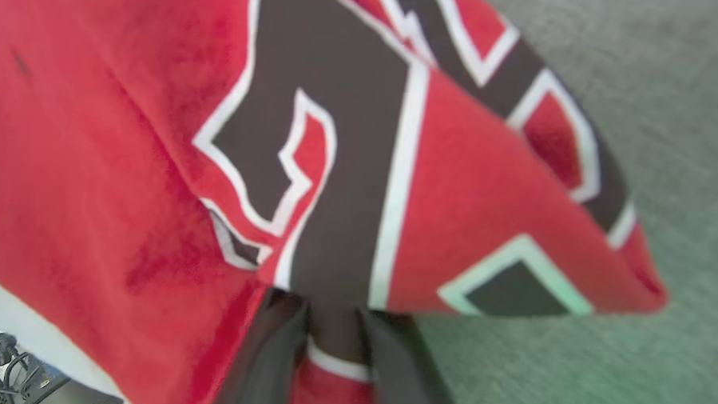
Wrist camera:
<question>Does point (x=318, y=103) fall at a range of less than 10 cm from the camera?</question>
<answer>Yep</answer>
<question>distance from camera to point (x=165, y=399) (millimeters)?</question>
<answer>98 mm, roughly.</answer>
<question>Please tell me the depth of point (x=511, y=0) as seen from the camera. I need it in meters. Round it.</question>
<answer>Point (x=511, y=0) sits about 0.08 m away.</answer>
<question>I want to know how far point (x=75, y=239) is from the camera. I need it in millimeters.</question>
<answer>That's 102 mm.</answer>
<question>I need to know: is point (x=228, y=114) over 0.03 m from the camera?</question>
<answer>Yep</answer>
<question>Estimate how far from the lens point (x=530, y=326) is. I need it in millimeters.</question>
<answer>Around 82 mm.</answer>
